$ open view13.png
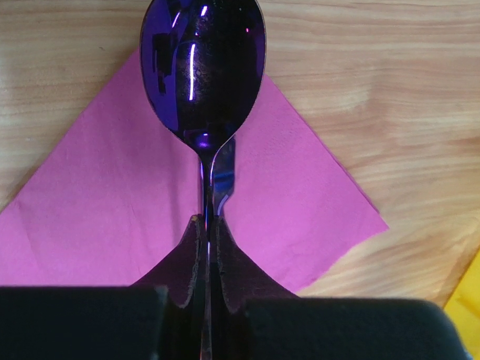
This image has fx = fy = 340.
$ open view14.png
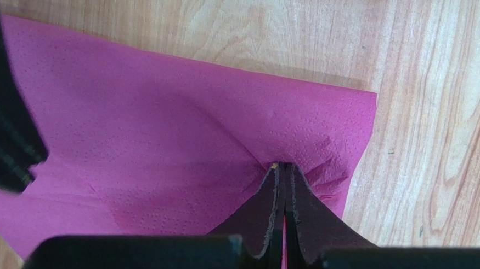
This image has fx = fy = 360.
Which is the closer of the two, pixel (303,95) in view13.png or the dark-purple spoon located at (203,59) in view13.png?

The dark-purple spoon located at (203,59) in view13.png

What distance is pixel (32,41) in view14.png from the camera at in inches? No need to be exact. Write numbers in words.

Six inches

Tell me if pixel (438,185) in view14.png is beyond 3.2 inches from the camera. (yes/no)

Yes

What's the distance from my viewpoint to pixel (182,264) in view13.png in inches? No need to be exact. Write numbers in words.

Three inches

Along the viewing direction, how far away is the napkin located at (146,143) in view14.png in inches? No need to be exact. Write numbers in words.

Six inches

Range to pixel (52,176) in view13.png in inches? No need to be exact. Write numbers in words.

Six inches

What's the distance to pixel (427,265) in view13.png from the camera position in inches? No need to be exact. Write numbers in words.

Thirteen inches

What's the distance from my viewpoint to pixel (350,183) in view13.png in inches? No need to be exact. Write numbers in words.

Nine inches

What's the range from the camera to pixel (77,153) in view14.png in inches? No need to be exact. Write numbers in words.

Six inches

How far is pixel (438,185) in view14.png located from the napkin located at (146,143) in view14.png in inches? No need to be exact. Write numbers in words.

Five inches

